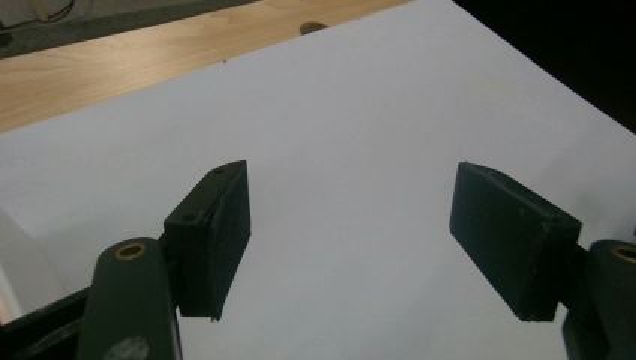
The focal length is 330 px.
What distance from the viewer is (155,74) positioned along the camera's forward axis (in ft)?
1.06

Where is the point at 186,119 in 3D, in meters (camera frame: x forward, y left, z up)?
(0.277, 0.111, 0.051)

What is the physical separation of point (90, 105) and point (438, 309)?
0.32 metres

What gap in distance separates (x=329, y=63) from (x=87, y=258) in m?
0.29

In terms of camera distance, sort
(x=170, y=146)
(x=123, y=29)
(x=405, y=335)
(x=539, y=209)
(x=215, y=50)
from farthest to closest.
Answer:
(x=123, y=29) > (x=215, y=50) > (x=170, y=146) > (x=405, y=335) > (x=539, y=209)

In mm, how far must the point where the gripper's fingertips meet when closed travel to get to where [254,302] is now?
135

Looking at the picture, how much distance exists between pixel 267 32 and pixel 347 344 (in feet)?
1.16

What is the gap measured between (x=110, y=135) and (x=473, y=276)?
0.31m

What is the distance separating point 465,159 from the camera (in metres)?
0.33

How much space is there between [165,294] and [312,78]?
31.1 cm

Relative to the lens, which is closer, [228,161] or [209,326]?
[209,326]

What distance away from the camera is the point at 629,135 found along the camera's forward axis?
0.42 meters

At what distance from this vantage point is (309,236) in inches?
9.71

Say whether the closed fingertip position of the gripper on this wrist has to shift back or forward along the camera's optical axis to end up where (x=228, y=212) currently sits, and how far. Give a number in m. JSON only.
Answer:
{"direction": "back", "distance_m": 0.028}

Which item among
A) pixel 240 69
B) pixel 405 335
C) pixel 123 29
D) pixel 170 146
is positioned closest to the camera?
pixel 405 335

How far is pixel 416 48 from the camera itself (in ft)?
1.37

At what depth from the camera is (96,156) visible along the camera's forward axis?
9.49 inches

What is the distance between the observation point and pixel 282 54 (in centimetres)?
34.9

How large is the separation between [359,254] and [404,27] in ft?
1.10

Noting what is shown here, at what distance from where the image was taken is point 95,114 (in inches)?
10.21

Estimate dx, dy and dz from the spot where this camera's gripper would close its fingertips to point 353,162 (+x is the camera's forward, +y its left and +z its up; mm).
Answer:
(182, -23, 22)

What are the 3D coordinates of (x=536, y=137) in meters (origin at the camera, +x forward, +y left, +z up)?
(0.379, -0.258, 0.049)

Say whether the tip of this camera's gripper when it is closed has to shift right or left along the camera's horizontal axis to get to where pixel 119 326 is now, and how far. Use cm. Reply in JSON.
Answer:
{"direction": "left", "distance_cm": 4.1}

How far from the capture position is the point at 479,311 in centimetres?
24.5

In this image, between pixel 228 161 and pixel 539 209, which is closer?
pixel 539 209

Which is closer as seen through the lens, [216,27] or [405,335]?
[405,335]

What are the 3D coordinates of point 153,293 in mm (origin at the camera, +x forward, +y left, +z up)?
(57, 29, -20)
